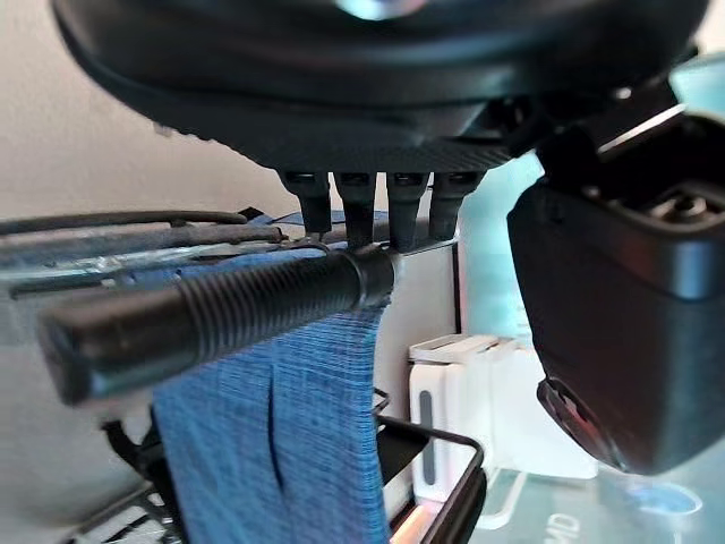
[request] Which is the closer of the two, the surface at (x=649, y=362) or the surface at (x=33, y=135)? Use a full sentence.
[reply] Depth-wise, of the surface at (x=649, y=362) and the surface at (x=33, y=135), the nearer is the surface at (x=649, y=362).
[request] Is it more than 190 millimetres from the camera to the surface at (x=175, y=360)?
[reply] no
[request] please estimate depth for the surface at (x=538, y=222)
Use a full sentence.
[reply] The surface at (x=538, y=222) has a depth from the camera of 80 millimetres.
[request] Of the two, the surface at (x=681, y=319) and the surface at (x=64, y=524), which one is farther back? Use a full sentence.
[reply] Looking at the surface at (x=681, y=319) and the surface at (x=64, y=524), the one further back is the surface at (x=64, y=524).
[request] How far off is the surface at (x=666, y=237) from whoever took this picture? Use a full sentence.
[reply] From the lens, the surface at (x=666, y=237) is about 57 millimetres away.
